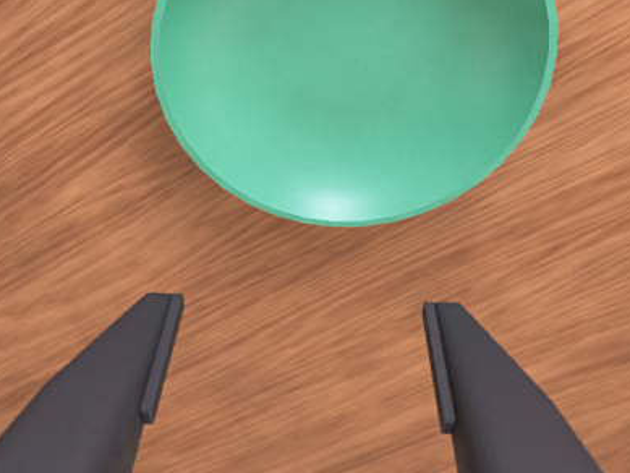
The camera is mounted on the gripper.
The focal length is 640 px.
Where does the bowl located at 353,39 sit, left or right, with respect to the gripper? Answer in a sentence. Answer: Compared with the jaws, the bowl located at 353,39 is off to the right.
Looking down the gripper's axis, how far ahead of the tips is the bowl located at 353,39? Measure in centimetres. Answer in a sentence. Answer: Depth-wise, along the approach, the bowl located at 353,39 lies in front of the fingers by 13 centimeters.
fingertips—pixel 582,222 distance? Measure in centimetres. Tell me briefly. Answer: Measured from the fingertips, pixel 582,222 is 21 centimeters away.
